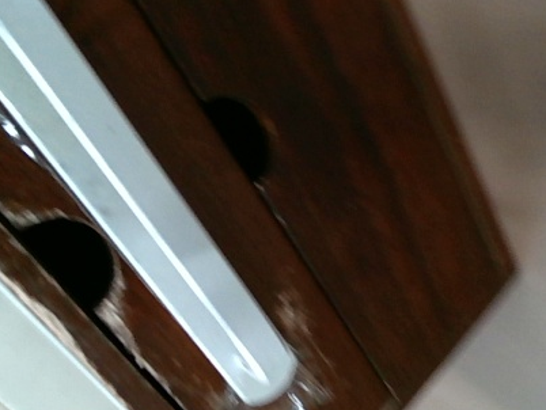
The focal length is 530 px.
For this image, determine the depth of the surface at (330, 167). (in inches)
9.7
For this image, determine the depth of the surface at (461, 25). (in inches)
9.7
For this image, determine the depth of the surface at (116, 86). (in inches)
7.6
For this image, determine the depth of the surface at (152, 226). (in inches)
7.6
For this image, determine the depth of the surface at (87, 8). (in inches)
7.3
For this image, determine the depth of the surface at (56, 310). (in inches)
7.6
